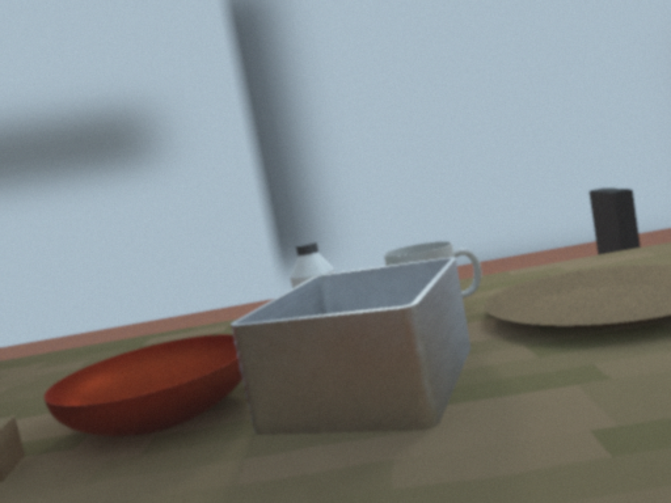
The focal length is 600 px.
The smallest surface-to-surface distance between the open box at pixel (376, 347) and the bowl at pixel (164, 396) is 0.031 m.
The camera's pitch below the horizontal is 6°.
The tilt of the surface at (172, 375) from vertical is 55°.
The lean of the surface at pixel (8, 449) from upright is 0°.
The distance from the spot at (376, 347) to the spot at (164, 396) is 0.203 m.
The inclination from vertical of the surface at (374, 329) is 0°.
